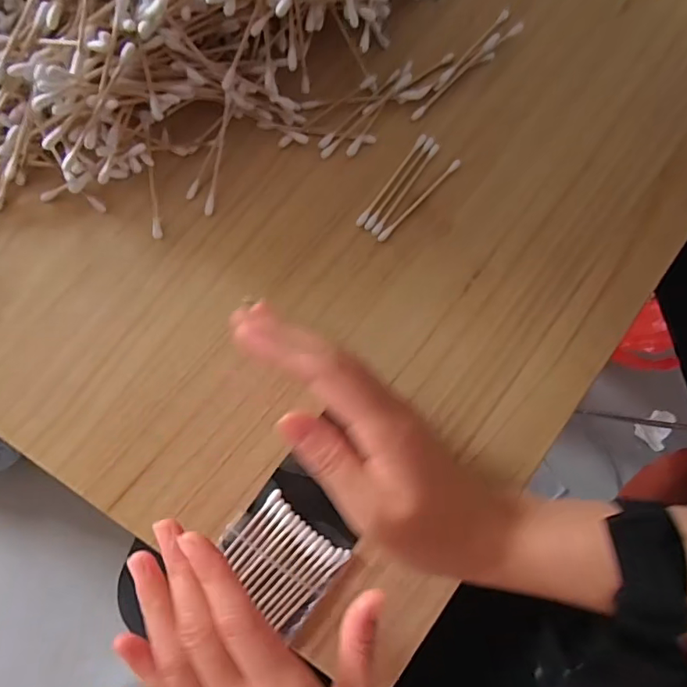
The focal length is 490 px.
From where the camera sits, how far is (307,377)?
213 millimetres

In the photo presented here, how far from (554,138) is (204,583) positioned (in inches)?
12.76

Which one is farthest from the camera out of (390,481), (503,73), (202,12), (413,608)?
(503,73)

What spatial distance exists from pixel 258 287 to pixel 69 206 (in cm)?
11.5

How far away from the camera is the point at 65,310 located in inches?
10.79

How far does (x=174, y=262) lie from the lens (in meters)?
0.284

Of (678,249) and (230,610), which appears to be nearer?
(230,610)

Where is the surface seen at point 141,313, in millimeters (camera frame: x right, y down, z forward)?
(-115, -17, 279)

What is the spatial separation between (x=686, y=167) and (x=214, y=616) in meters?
0.380

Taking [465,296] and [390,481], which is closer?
[390,481]

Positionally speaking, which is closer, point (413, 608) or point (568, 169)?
point (413, 608)

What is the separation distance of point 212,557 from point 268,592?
2.51 inches

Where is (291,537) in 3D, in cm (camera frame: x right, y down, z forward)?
(-2.9, 10.9, 27.6)

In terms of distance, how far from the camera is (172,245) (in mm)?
284

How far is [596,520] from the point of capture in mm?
216

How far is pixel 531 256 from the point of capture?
309 millimetres

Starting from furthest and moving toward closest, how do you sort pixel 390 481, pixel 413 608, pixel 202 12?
pixel 413 608 > pixel 202 12 > pixel 390 481

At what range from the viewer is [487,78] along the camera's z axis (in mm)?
312

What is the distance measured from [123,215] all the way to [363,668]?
268 mm

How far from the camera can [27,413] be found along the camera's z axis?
26.9 centimetres

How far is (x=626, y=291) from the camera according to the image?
0.314m

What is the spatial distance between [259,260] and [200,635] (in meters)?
0.194

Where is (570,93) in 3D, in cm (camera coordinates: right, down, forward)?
(14.7, -16.1, 32.0)
